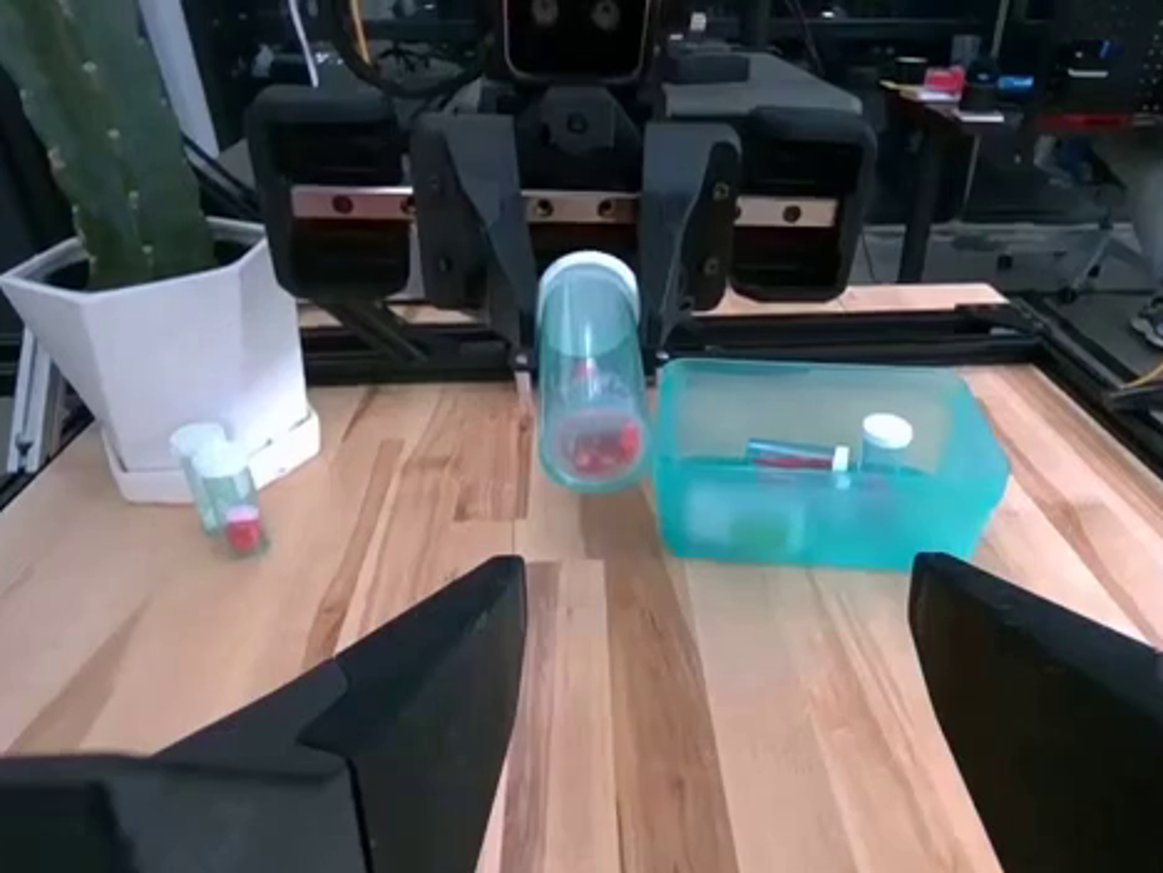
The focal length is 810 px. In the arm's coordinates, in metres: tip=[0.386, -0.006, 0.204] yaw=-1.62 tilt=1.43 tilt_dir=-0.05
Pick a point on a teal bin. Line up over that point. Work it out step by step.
Teal bin: pixel (950, 486)
Going straight down, the gripper lands: below the picture
Gap right in the picture ≈ 0.140 m
Gap up in the picture ≈ 0.254 m
Picture right, in the arm's axes = (cos(yaw), sin(yaw)) = (cos(-1.62), sin(-1.62)) = (-0.049, -0.999)
Picture up, in the arm's axes = (-sin(yaw), cos(yaw)) = (0.999, -0.049)
Move = gap right × picture right + gap up × picture up = 0.140 × (-0.049, -0.999) + 0.254 × (0.999, -0.049) = (0.247, -0.152) m
New position = tip + move = (0.386, -0.006) + (0.247, -0.152) = (0.633, -0.158) m
Length of the move = √(0.247² + (-0.152)²) = 0.290 m
Already lined up (within 0.02 m)? 0.290 ≥ 0.02, so no
